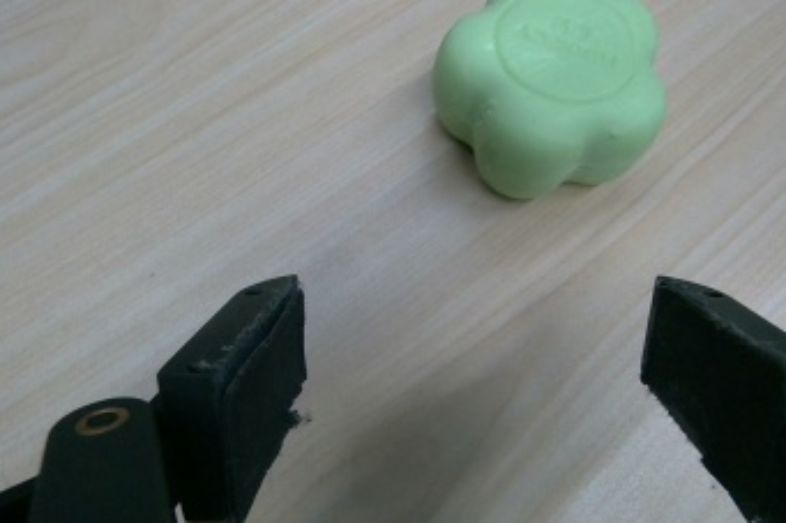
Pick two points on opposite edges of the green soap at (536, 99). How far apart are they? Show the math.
Physical span ≈ 6.1 cm
Edge pixels: (436, 99), (664, 99)
Span in pixels = 664 - 436 = 228 px
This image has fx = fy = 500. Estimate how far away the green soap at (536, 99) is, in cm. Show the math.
Distance from the camera = focal length * physical span / span in pixels = 500 * 6.1 / 228 = 13.4 cm
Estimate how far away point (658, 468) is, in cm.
13.3
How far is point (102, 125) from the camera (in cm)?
15.6
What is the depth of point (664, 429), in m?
0.137
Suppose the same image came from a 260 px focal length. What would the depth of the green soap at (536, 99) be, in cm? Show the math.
Distance from the camera = focal length * physical span / span in pixels = 260 * 6.1 / 228 = 7.0 cm
